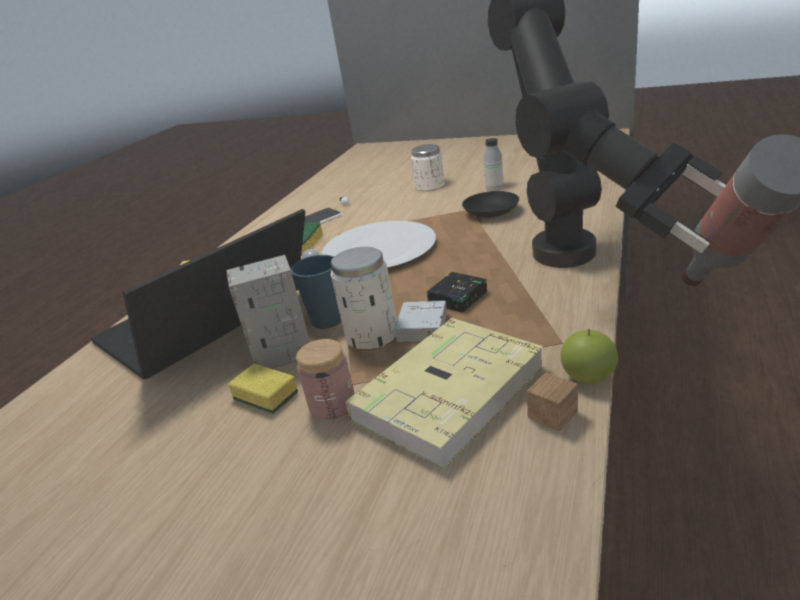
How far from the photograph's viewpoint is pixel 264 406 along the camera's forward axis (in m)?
0.840

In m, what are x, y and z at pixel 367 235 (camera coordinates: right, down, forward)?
(-0.075, -0.149, 1.347)

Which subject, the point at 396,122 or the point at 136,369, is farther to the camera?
the point at 396,122

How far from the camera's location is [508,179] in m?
1.562

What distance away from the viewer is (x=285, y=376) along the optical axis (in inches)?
33.94

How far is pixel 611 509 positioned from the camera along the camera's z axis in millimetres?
1341

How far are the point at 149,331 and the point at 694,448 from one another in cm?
129.7

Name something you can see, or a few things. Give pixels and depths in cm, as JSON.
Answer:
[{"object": "plate", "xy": [386, 238], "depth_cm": 132.2}, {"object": "bottle", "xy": [493, 166], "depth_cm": 146.5}]

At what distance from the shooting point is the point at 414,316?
963 mm

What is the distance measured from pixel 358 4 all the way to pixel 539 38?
116.7 cm

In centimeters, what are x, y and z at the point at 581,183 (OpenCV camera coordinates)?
(32.1, -20.6, 103.2)

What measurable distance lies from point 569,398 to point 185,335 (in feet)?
2.051

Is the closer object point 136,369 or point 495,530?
point 495,530

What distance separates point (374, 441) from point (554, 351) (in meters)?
0.306

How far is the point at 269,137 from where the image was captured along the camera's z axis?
534.9 centimetres

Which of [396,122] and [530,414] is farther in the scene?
[396,122]

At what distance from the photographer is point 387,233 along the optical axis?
52.90 inches

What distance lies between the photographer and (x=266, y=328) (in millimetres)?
905
